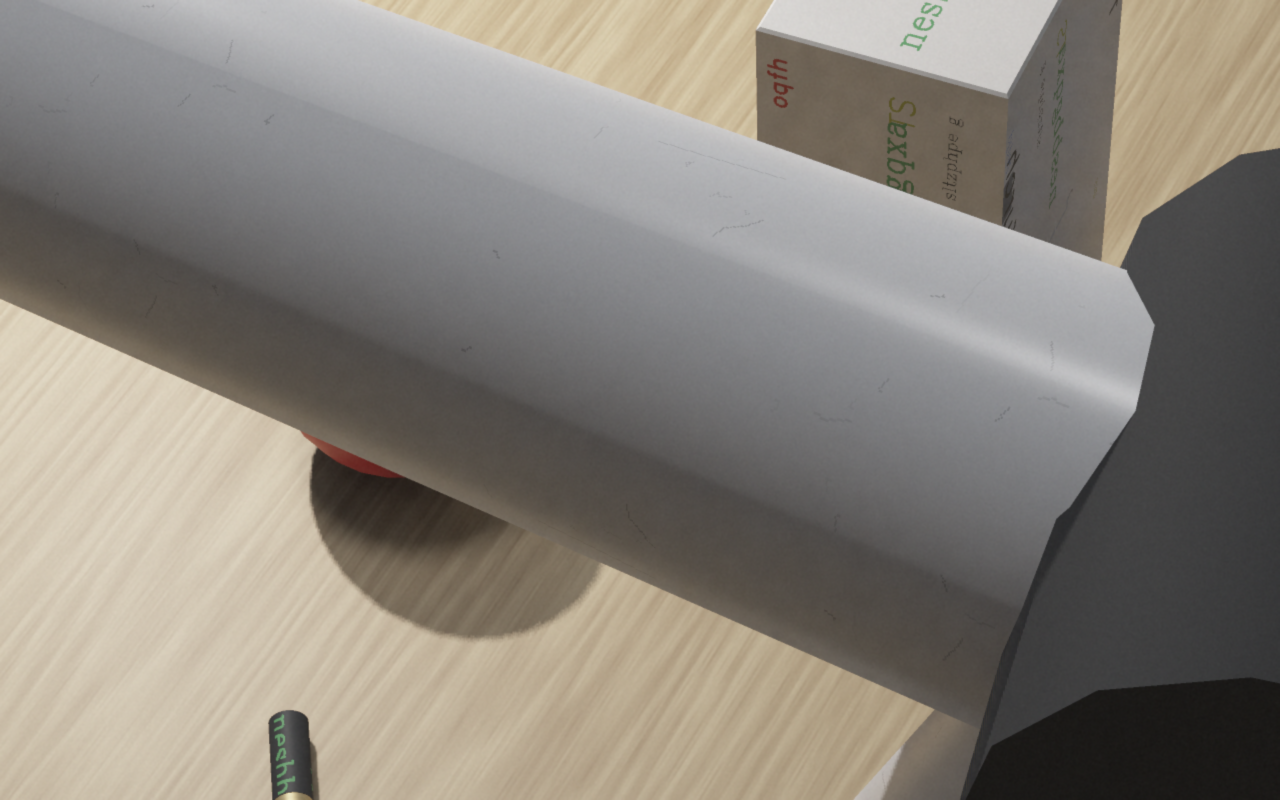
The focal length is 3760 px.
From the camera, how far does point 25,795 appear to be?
3.176 feet

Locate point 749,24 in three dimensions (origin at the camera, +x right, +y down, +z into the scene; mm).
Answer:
(34, -116, 1157)

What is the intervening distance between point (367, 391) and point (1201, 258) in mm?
127

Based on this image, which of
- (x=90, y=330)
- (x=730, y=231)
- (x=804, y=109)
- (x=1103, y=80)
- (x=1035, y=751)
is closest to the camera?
(x=1035, y=751)

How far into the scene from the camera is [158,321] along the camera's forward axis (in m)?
0.566

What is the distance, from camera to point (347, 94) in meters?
0.549

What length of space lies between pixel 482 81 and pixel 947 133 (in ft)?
1.263

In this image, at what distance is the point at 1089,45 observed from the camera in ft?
3.172

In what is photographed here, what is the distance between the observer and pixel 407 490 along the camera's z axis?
103.4 cm

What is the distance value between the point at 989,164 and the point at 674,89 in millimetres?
234

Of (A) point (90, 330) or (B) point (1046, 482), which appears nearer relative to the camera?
(B) point (1046, 482)

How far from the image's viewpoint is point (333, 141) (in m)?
0.544

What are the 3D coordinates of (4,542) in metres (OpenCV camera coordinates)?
(-0.174, 0.039, 1.026)

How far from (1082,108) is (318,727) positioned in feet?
0.842

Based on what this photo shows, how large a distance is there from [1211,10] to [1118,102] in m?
0.051

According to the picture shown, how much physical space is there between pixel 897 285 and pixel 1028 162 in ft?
1.473

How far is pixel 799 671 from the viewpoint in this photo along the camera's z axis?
98.6 cm

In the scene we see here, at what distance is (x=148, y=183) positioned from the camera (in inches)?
22.00

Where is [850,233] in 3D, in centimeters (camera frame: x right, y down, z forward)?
(2.8, -2.2, 50.7)

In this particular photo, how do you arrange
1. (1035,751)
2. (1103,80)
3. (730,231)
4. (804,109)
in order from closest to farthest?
(1035,751) < (730,231) < (804,109) < (1103,80)

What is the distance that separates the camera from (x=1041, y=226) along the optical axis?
97.5cm

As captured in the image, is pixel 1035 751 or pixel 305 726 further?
pixel 305 726

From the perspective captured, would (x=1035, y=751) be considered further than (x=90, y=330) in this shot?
No
